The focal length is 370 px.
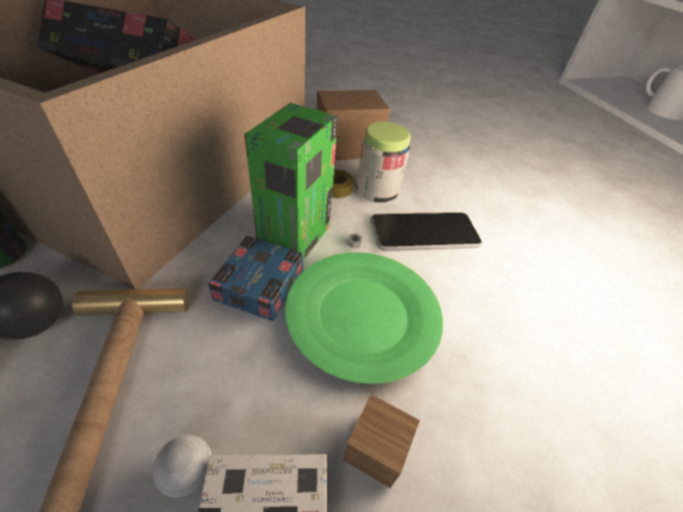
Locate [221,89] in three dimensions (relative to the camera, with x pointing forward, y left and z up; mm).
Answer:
(437, 143, 199)

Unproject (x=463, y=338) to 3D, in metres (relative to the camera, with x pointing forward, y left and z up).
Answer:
(0.418, -0.139, -0.094)

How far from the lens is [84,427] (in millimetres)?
299

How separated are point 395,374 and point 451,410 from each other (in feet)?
0.209

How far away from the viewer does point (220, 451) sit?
1.041 ft

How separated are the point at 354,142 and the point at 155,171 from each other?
1.156ft

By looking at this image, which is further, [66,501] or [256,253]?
[256,253]

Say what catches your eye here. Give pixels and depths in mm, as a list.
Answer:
- ball [181,465]: 271 mm
- jar [382,161]: 523 mm
- phone [424,232]: 529 mm
- block [381,441]: 291 mm

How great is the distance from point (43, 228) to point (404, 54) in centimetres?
103.7

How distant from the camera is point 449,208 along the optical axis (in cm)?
58.7

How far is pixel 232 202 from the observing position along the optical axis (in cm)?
54.2

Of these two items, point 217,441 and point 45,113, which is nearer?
point 45,113

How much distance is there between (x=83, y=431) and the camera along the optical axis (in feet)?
0.973

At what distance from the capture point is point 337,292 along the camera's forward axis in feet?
1.457

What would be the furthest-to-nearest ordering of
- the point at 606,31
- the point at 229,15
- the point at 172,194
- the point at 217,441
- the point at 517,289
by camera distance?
the point at 606,31 → the point at 229,15 → the point at 517,289 → the point at 172,194 → the point at 217,441

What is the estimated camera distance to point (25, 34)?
480 mm

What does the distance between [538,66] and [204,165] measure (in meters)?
1.128

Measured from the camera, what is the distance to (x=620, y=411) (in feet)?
1.220
